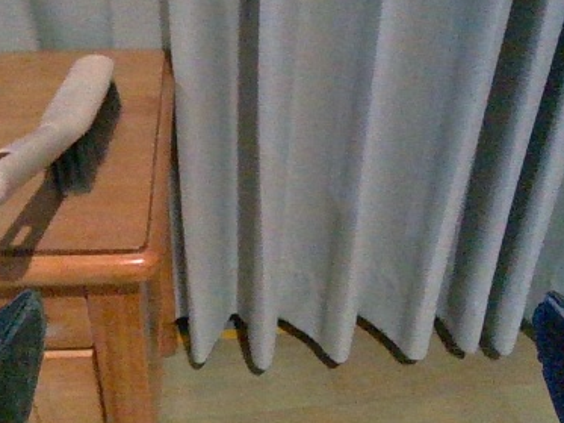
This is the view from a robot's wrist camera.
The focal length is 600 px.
Seen from the wrist camera, the leg seen at (123, 401) sits off the gripper axis vertically, at 34.1 centimetres down.
For alignment with the leg seen at (123, 401), the direction of travel is left.
In the gripper's forward direction, the gap from the tips to the leg seen at (123, 401) measures 26.4 centimetres.
